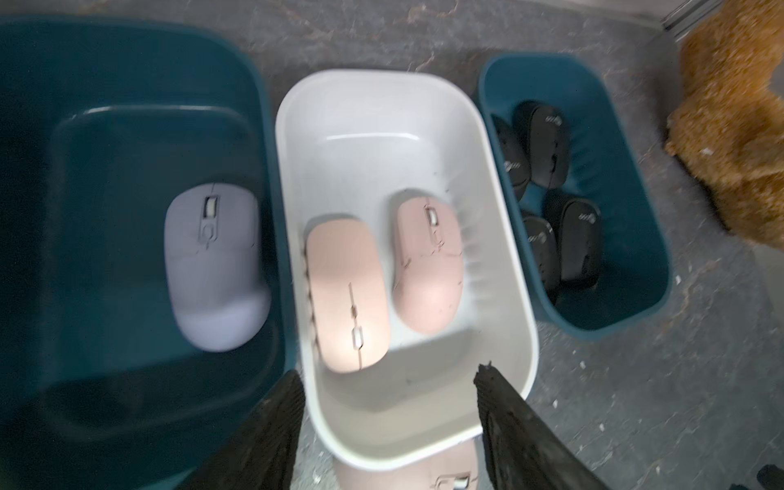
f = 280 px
Tearing strips off a print of this image starting at its bottom, which of the black mouse at (540, 125) or the pink mouse at (428, 250) is torn away first?
the pink mouse
Starting a slow downward pan at the top of the picture, which would a viewer see before the other: the black mouse at (540, 125) or the pink mouse at (428, 250)?
the black mouse
To come at the black mouse at (540, 125) from its side facing away from the gripper, should you approach it from its left or right, in the camera's view?
right
Which side, left or right, should the arm veer to deliberately nudge the black mouse at (540, 125)?
right
